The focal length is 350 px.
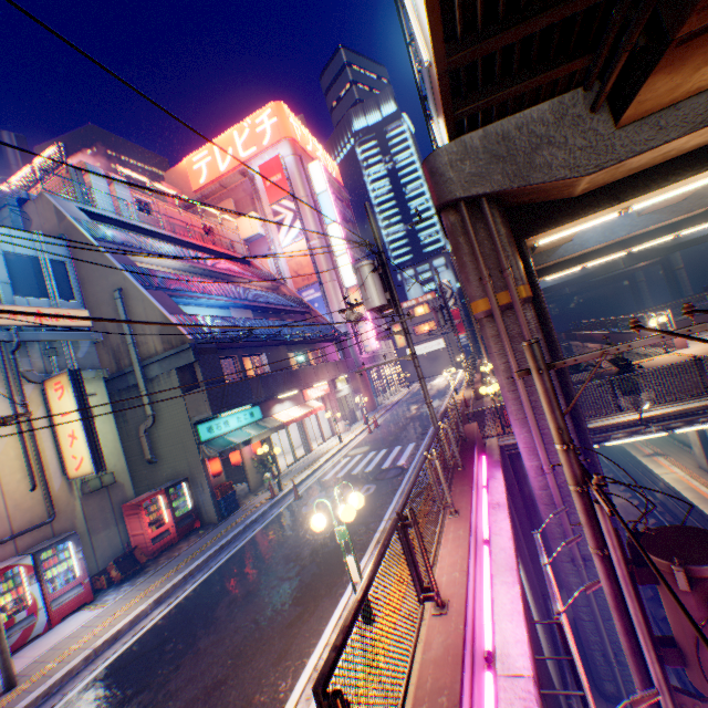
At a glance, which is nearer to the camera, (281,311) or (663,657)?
(663,657)

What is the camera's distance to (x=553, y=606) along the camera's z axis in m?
5.71

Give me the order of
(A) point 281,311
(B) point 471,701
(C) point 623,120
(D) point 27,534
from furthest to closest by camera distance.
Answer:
(A) point 281,311
(D) point 27,534
(C) point 623,120
(B) point 471,701

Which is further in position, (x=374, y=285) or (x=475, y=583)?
(x=374, y=285)

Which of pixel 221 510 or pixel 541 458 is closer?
pixel 541 458

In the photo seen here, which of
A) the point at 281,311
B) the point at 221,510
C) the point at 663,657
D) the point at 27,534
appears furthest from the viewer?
the point at 281,311

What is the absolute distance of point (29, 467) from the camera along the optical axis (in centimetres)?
1069

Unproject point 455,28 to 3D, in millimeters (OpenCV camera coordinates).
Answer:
(1863, -5996, 6516)

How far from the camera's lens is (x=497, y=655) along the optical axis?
14.8 feet

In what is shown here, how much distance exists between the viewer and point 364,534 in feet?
32.4

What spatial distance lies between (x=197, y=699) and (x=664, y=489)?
23.3 m

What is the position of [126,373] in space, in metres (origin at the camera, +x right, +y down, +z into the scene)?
(-10.06, 0.86, 15.66)

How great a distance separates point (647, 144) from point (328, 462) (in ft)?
58.4

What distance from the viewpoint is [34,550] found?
9.83 m

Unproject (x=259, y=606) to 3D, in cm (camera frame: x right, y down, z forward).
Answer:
(-213, 569, 797)

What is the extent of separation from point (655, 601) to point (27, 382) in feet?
76.9

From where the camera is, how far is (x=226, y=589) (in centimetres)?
922

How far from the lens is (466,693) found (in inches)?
136

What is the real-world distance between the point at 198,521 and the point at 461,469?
1134cm

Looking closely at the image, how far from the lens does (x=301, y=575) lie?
873 cm

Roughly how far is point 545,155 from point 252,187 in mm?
32626

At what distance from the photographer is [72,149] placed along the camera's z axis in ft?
193

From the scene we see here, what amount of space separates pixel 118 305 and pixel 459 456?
49.2ft
